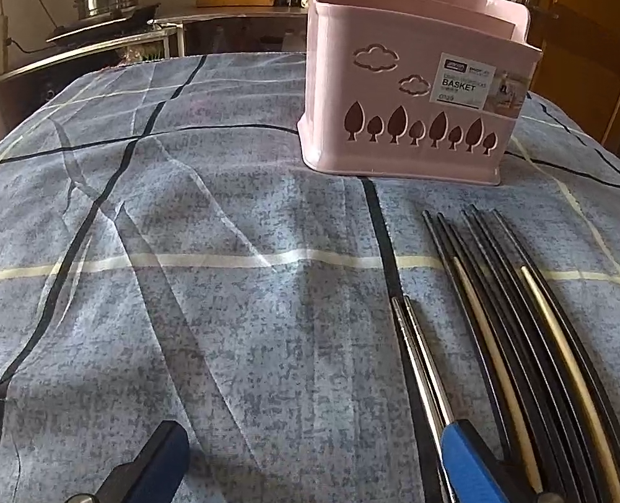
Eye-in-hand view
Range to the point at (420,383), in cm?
13.1 cm.
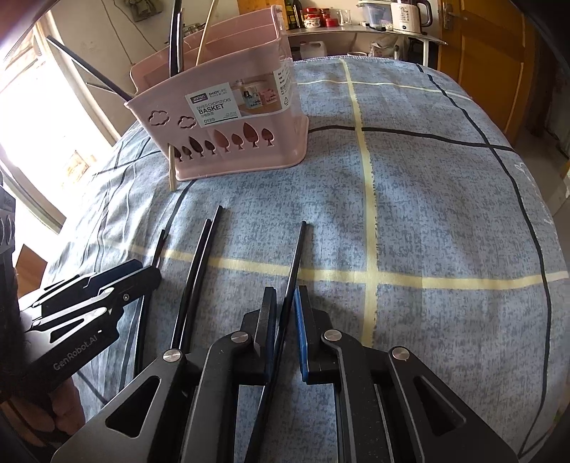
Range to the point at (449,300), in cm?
10.0 cm.
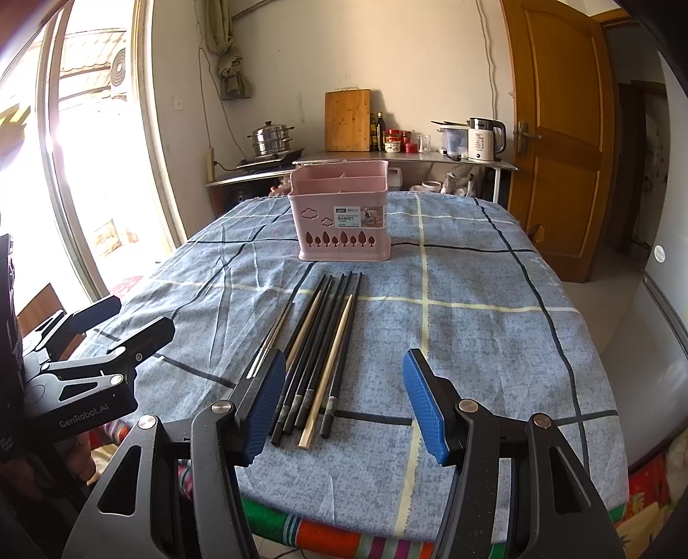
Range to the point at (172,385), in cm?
23.3 cm.
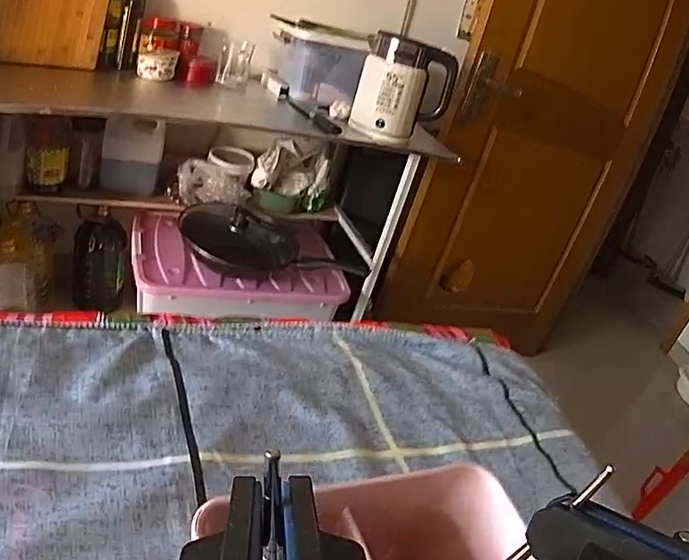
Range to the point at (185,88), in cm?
121.9 cm.
